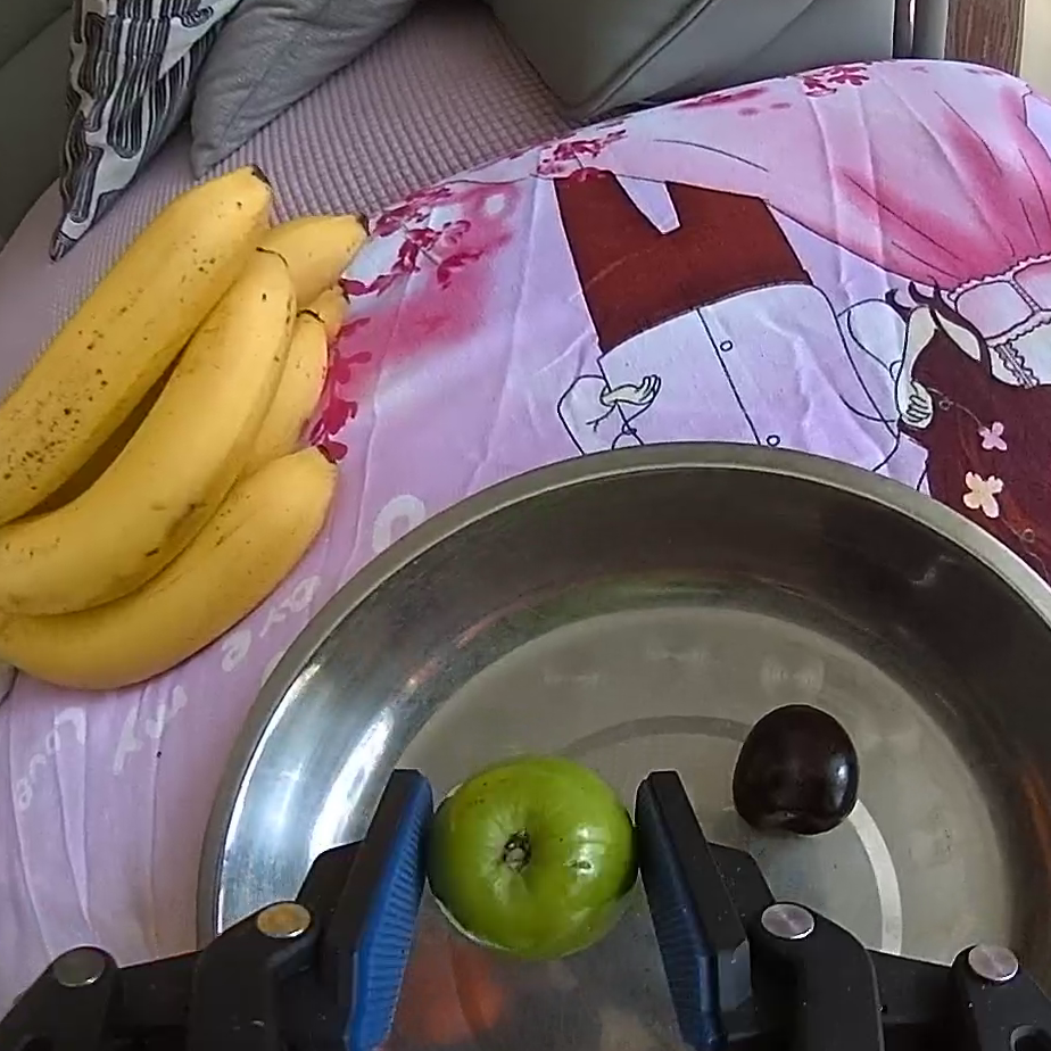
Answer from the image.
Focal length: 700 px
Side to side, the width of the green apple at x=534, y=857 is about 0.03 metres.
Of the dark plum at x=795, y=768 and the green apple at x=534, y=857, the lower depth value goes to the green apple.
